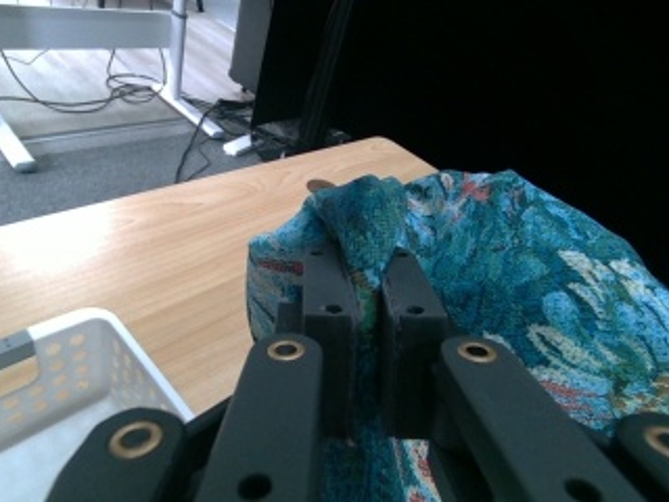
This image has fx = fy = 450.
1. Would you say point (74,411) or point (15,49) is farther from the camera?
Point (15,49).
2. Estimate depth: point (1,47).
About 145.6cm.
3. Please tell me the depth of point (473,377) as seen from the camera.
About 6.6cm.
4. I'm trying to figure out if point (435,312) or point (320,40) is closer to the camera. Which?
Point (435,312).
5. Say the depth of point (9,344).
About 24.5cm.
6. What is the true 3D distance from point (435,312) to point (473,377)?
About 1.6cm.
